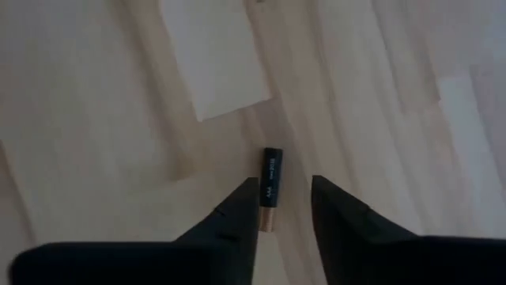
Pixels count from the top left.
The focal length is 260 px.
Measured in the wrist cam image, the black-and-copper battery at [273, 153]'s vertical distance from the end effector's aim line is 0.004 metres up.
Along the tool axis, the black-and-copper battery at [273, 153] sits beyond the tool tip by 0.027 metres.
